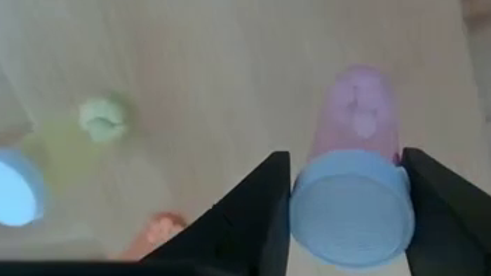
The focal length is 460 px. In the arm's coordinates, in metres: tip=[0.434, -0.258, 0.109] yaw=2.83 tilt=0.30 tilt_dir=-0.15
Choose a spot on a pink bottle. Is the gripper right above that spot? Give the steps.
Pink bottle: pixel (359, 119)
Where the gripper would land: (341, 168)
Error right in the picture ≈ 0.002 m
Error up in the picture ≈ 0.007 m
Picture right, in the arm's axes = (cos(yaw), sin(yaw)) = (cos(2.83), sin(2.83)) = (-0.952, 0.307)
Picture up, in the arm's axes = (-sin(yaw), cos(yaw)) = (-0.307, -0.952)
Move = error right × picture right + error up × picture up = 0.002 × (-0.952, 0.307) + 0.007 × (-0.307, -0.952) = (-0.004, -0.006) m
Target = tip + move = (0.434, -0.258) + (-0.004, -0.006) = (0.430, -0.264) m
Length of the move = √((-0.004)² + (-0.006)²) = 0.007 m
Lined up (within 0.02 m)? 0.007 < 0.02, so yes
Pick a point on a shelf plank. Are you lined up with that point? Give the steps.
Shelf plank: pixel (261, 6)
Where the gripper would land: (341, 168)
Error right in the picture ≈ -0.041 m
Error up in the picture ≈ 0.024 m
Picture right, in the arm's axes = (cos(yaw), sin(yaw)) = (cos(2.83), sin(2.83)) = (-0.952, 0.307)
Picture up, in the arm's axes = (-sin(yaw), cos(yaw)) = (-0.307, -0.952)
Move = error right × picture right + error up × picture up = -0.041 × (-0.952, 0.307) + 0.024 × (-0.307, -0.952) = (0.032, -0.035) m
Target = tip + move = (0.434, -0.258) + (0.032, -0.035) = (0.466, -0.293) m
Length of the move = √(0.032² + (-0.035)²) = 0.047 m
Lined up (within 0.02 m)? 0.047 ≥ 0.02, so no
